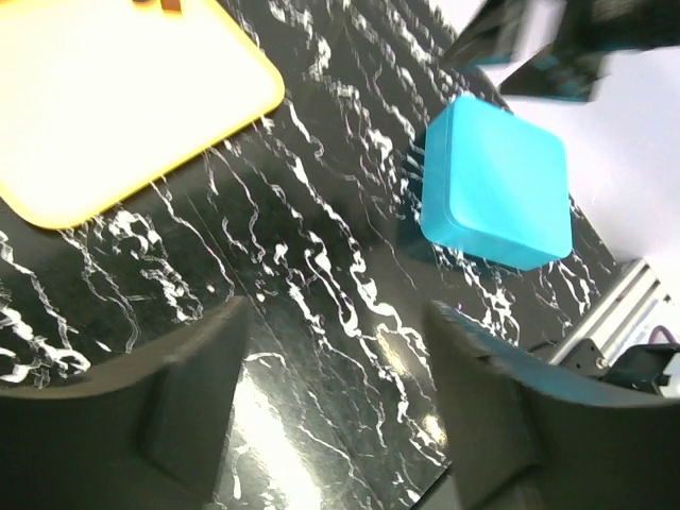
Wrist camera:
Q: i need the depth for the point at [520, 267]
No need to be exact.
A: Looks like 55 centimetres.
Q: how far is it the point at [122, 52] to the point at [197, 107]
No need to be exact.
A: 10 centimetres
Q: which is deeper the point at [630, 166] or the point at [101, 198]
A: My answer is the point at [630, 166].
Q: Find the real distance, not the image one, between the point at [630, 166] and the point at [283, 87]. No need to be exact.
A: Around 52 centimetres.
